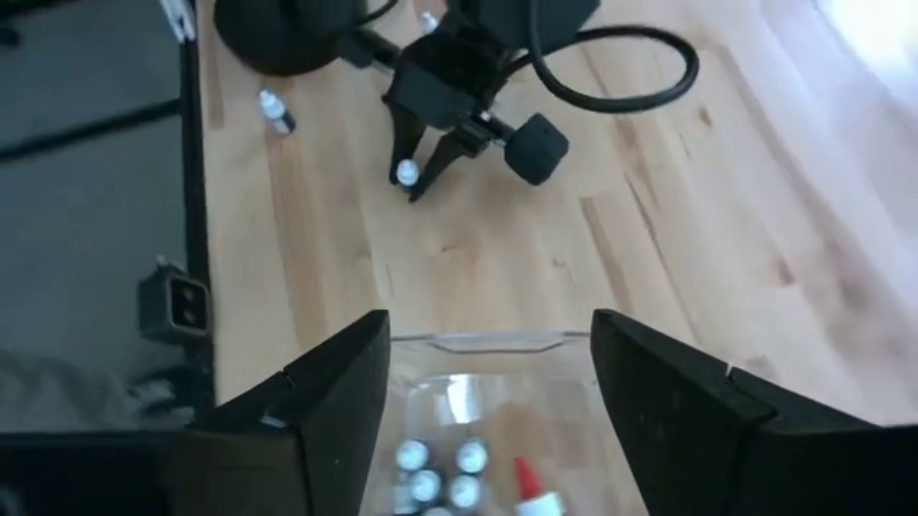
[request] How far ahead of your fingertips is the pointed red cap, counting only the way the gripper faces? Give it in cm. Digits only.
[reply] 13.3
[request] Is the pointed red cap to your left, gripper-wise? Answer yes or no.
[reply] no
